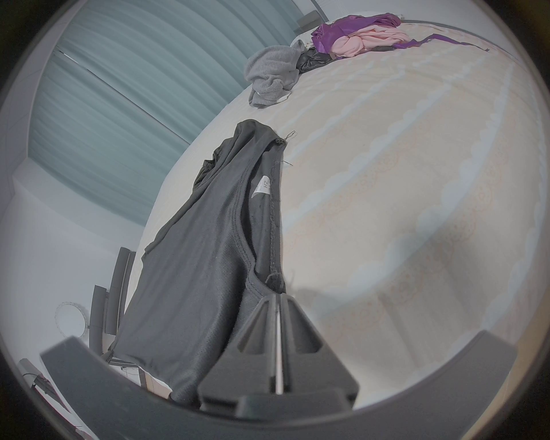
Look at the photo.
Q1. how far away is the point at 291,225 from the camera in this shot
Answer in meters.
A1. 0.133 meters

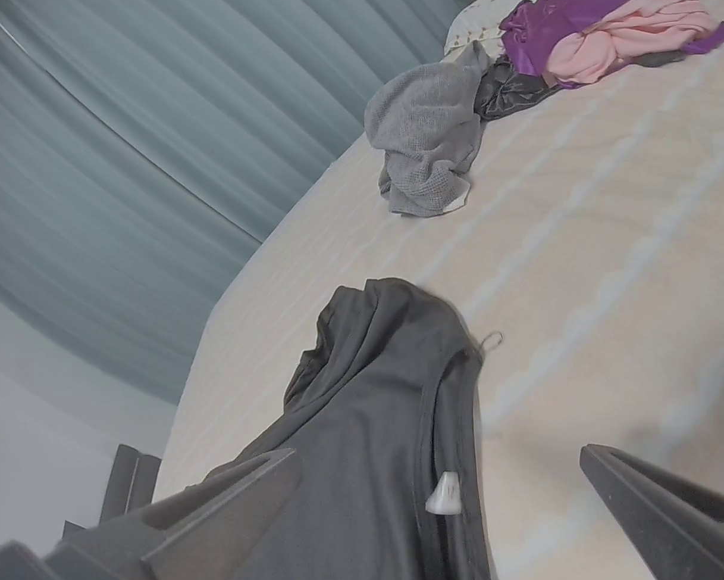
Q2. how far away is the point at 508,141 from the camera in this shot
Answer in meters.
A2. 0.310 meters

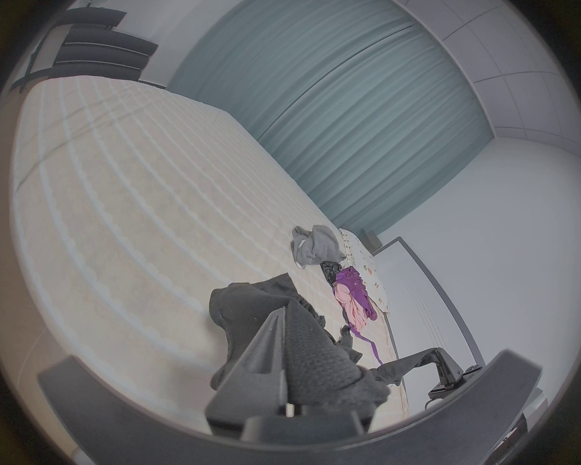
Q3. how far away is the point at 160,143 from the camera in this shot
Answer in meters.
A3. 0.332 meters

